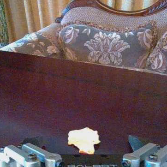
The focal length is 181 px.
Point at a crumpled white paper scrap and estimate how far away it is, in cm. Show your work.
Location: (84, 140)
Opposite edges: (68, 139), (100, 141)
Size in pixels = √((100 − 68)² + (141 − 139)²) = 32 px
Real size ≈ 3.8 cm
Depth = focal length × real size / size in pixels = 181 × 3.8 / 32 = 21.5 cm
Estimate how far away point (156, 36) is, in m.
1.22
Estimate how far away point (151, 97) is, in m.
0.28
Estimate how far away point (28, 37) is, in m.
1.29
